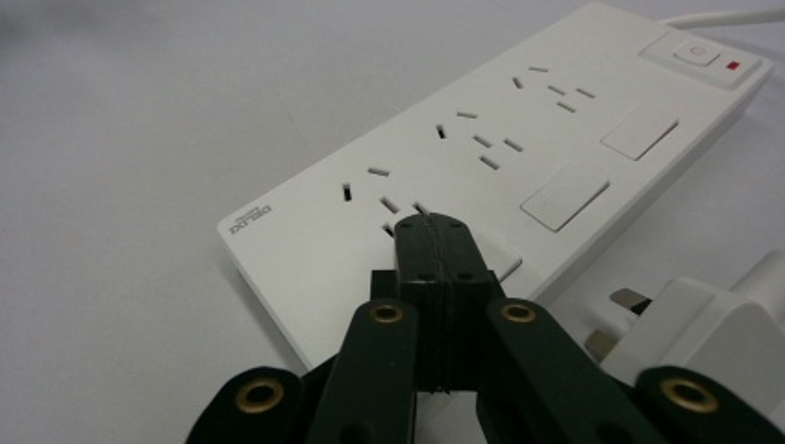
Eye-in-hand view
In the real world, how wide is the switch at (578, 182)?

around 1.4cm

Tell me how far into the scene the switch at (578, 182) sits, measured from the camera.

around 12.9cm

